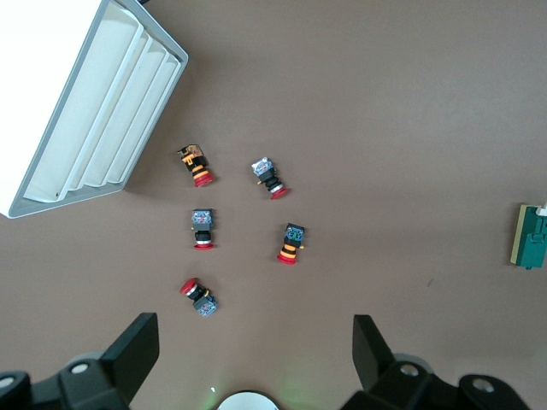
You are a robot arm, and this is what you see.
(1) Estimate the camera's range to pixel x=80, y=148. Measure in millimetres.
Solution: 431
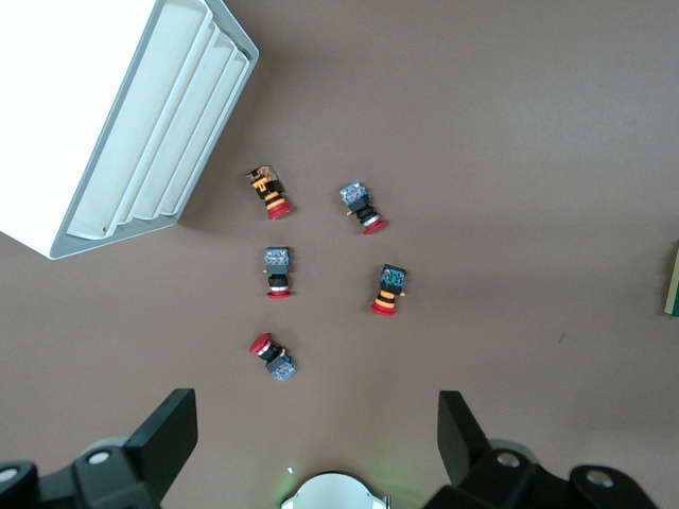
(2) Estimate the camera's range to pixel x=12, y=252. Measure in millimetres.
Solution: 652
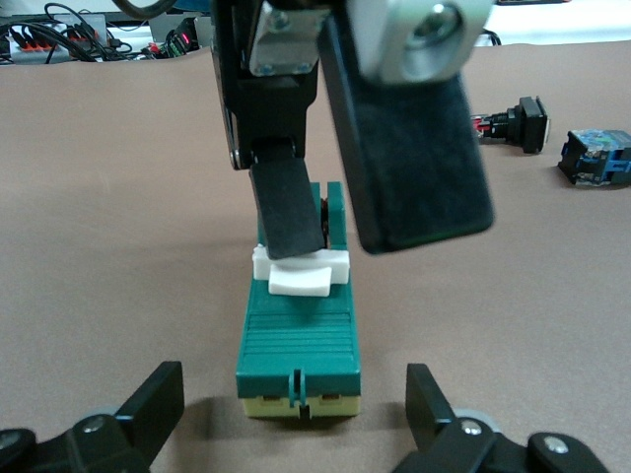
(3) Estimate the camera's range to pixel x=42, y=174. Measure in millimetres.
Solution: 315
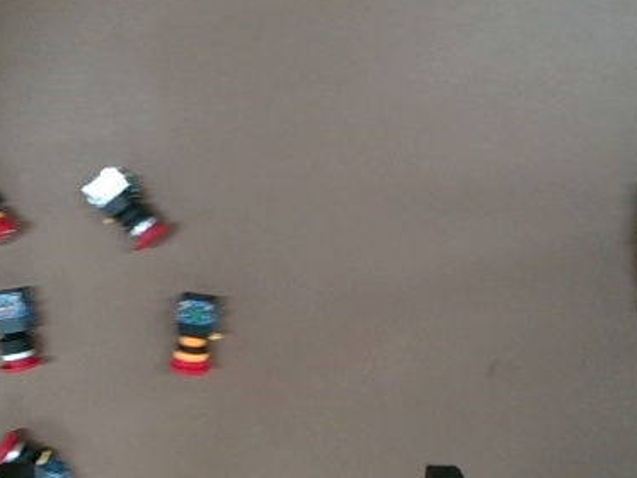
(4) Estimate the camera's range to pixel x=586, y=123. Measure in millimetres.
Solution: 655
